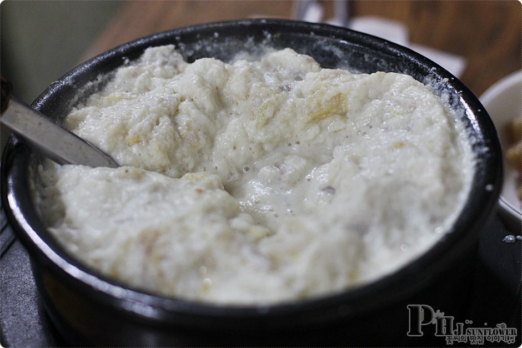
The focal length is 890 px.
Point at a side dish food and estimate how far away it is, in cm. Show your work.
Pixel: (258, 178)
Edges: (41, 188), (471, 169)
Size in pixels = sqrt((471 - 41)^2 + (188 - 169)^2) = 430 px
Actual size ≈ 14.0 cm
Depth = focal length * actual size / size in pixels = 890 * 14.0 / 430 = 29.0 cm
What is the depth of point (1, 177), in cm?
28.6
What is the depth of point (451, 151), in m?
0.284
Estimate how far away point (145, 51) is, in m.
0.349
